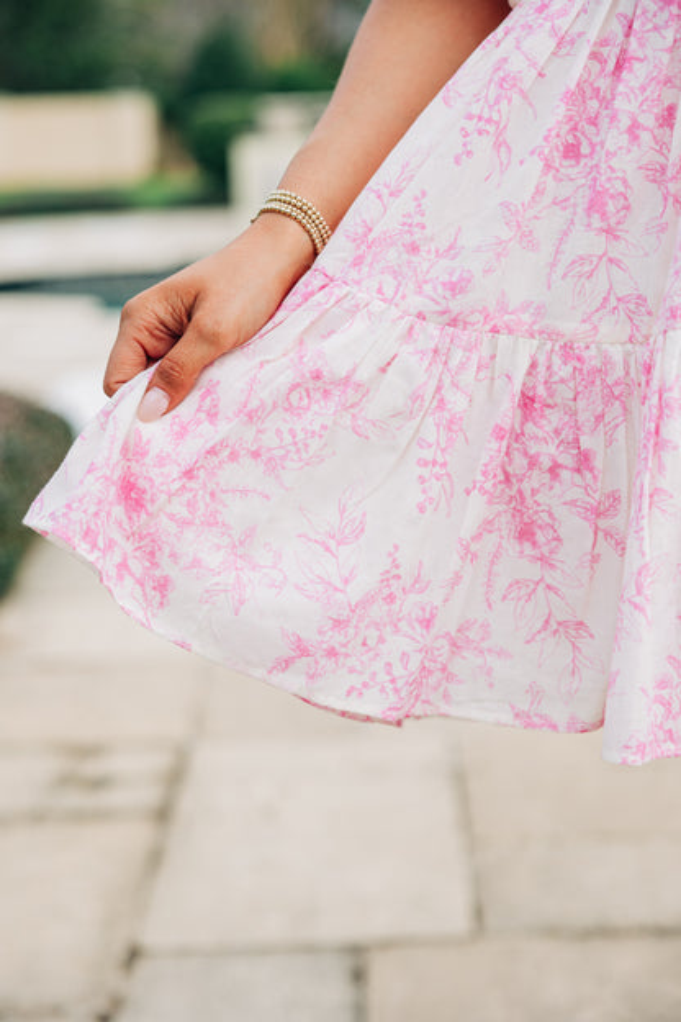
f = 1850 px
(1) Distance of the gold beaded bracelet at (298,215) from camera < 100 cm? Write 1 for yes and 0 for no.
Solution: 0
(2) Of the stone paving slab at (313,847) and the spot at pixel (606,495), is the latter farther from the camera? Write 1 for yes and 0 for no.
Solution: 0
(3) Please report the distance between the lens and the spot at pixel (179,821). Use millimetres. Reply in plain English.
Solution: From the viewpoint of this photo, the spot at pixel (179,821) is 2644 mm away.
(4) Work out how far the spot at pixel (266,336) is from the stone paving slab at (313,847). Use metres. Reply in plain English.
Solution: The stone paving slab at (313,847) lies at a distance from the spot at pixel (266,336) of about 1.187 m.
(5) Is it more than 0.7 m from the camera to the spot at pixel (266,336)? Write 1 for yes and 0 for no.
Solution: 1
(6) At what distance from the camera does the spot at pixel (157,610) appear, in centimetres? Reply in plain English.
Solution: From the lens, the spot at pixel (157,610) is about 152.3 cm away.
